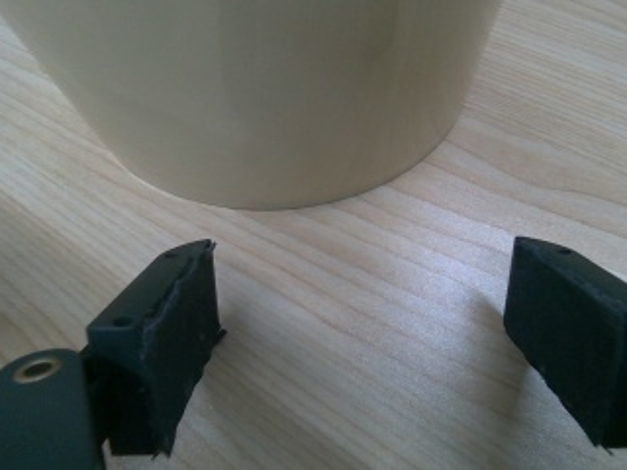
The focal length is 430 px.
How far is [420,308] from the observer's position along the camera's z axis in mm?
106

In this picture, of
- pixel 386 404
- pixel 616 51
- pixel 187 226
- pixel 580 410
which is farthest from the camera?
pixel 616 51

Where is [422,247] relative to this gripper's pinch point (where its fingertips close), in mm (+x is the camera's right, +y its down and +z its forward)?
(17, -3, 2)

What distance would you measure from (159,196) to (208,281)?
0.166 feet

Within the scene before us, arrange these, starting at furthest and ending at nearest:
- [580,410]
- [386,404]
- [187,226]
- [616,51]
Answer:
[616,51], [187,226], [386,404], [580,410]

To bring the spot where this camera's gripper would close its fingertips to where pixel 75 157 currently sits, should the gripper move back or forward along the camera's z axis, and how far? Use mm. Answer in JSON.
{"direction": "forward", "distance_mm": 21}

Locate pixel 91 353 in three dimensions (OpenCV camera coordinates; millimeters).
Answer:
(-32, 17, 62)

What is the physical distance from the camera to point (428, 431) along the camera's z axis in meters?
0.09

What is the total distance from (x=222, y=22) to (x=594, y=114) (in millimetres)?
127

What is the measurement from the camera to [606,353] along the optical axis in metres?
0.06

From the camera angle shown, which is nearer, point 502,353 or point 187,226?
point 502,353

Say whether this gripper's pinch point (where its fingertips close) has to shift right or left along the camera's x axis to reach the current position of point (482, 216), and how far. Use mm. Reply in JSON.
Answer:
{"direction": "right", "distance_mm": 36}

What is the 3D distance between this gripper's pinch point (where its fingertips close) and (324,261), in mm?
9

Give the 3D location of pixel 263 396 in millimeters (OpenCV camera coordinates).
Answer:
(-11, 37, 97)

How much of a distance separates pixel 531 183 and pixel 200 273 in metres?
0.10

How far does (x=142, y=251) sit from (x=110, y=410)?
60 millimetres

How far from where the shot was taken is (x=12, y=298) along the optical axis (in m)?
0.11

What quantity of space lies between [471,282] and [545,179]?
4.4cm

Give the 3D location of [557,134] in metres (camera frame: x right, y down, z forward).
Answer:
(0.078, -0.032, 0.133)

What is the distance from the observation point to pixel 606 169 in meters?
0.13

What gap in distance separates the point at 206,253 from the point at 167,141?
0.03 m

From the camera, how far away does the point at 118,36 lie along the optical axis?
0.08m

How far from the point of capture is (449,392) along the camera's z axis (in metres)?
0.10

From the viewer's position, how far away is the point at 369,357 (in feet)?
0.33

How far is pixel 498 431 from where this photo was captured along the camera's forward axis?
0.09 metres

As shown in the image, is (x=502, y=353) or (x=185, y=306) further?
(x=502, y=353)
